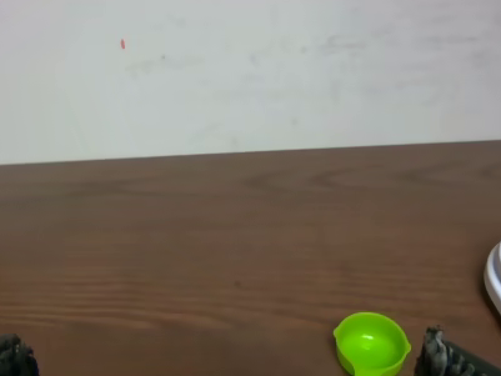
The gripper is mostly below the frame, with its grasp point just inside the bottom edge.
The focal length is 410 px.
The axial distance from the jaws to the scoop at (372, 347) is fourteen centimetres.
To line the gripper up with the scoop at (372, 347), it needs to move ten centimetres right.
